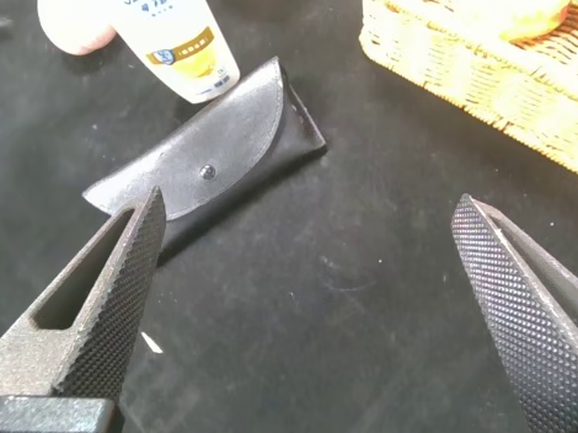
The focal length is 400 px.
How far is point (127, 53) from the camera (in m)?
0.36
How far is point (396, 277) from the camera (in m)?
0.26
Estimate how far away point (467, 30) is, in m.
0.22
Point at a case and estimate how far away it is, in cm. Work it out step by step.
Pixel: (213, 154)
Edge pixels: (180, 127), (230, 198)
Span in the image = sqrt((230 - 180)^2 + (198 - 127)^2) = 87 px
True span: about 6.0 cm
Distance = focal length * true span / span in the image = 400 * 6.0 / 87 = 27.6 cm
